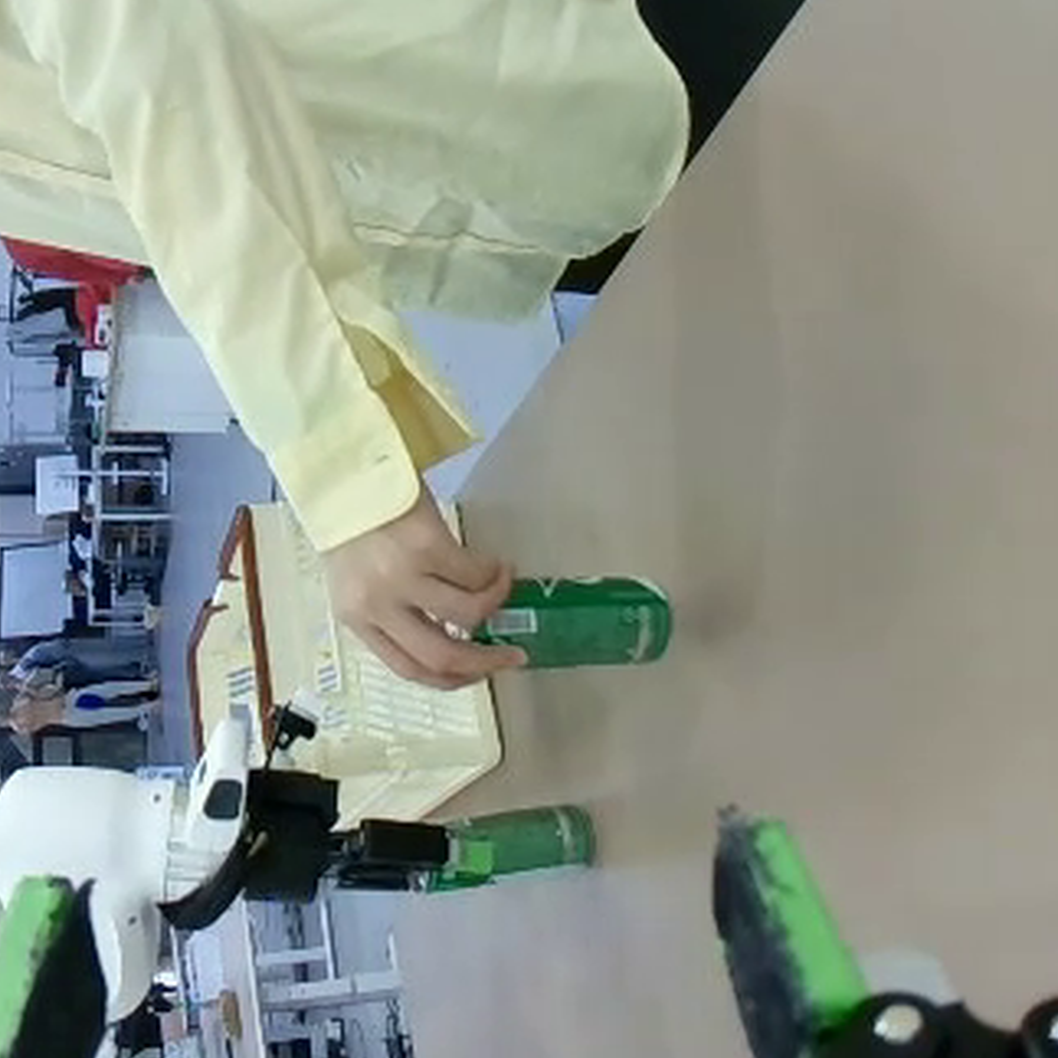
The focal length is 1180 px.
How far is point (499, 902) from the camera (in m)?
1.009
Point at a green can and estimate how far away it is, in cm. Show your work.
Pixel: (574, 620)
Edges: (573, 578), (573, 666)
Size in the image = 666 − 578 = 88 px
Actual size ≈ 5.3 cm
Distance = focal length × actual size / size in the image = 1180 × 5.3 / 88 = 71.1 cm
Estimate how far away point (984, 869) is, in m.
0.484
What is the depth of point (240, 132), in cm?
58.2
